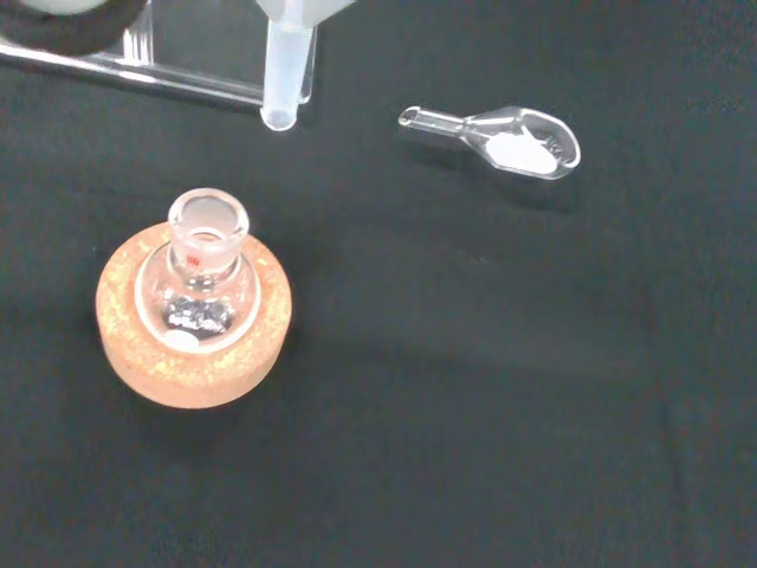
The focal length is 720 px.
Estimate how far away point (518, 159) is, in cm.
41.7
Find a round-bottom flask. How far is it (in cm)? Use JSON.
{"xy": [198, 286], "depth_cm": 27.7}
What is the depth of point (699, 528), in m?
0.350
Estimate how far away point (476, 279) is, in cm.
37.9
